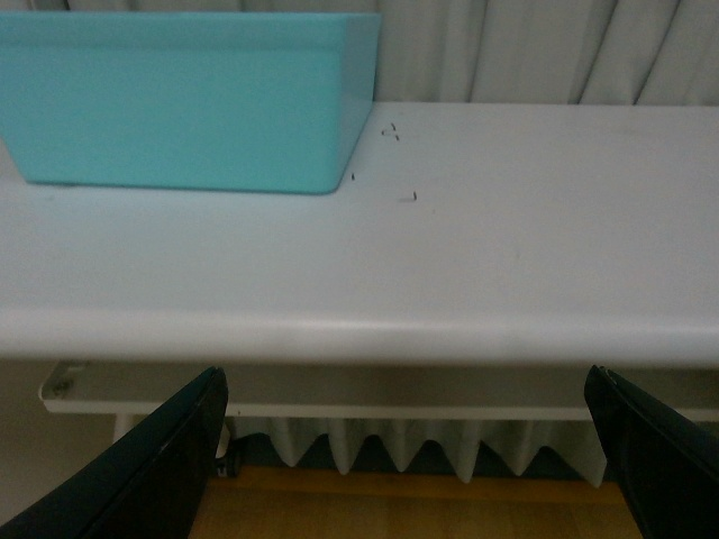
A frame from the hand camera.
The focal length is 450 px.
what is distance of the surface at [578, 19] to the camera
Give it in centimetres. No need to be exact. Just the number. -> 49
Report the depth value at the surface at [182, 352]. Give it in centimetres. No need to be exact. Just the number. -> 22
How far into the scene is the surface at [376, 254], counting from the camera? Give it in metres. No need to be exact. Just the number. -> 0.28
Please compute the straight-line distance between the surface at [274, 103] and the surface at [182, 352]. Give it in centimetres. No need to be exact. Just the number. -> 18
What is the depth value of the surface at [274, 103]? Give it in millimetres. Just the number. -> 302
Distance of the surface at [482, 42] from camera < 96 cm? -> Yes.
